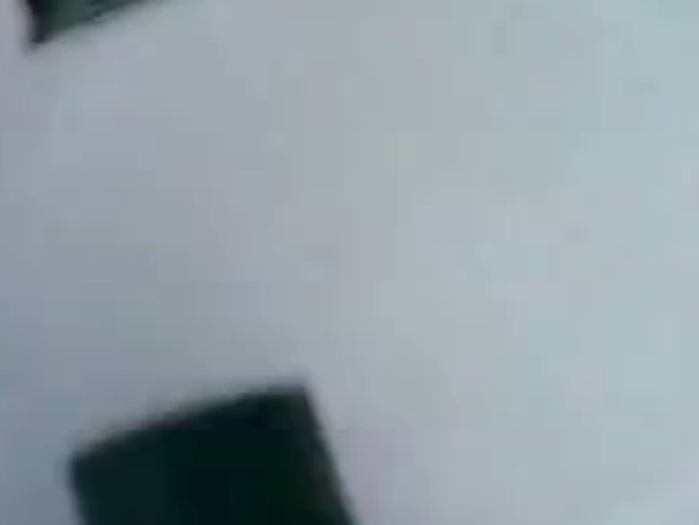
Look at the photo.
For this image, determine the depth of the spot at [384, 175].
a. 18.7 centimetres
b. 10.4 centimetres
Answer: a. 18.7 centimetres
How far is the spot at [481, 340] located from the spot at [512, 326]?
Answer: 0.6 centimetres
How far back from the lens is the spot at [512, 326]?
a. 18.6 centimetres
b. 10.5 centimetres
c. 5.9 centimetres
Answer: a. 18.6 centimetres
How far apart are the spot at [449, 166] and the spot at [173, 342] in real space, point to point?
a. 11.9 centimetres
b. 5.8 centimetres
c. 1.4 centimetres
d. 2.8 centimetres
Answer: b. 5.8 centimetres
please estimate depth for the spot at [449, 166]
a. 18.7 centimetres
b. 31.1 centimetres
Answer: a. 18.7 centimetres
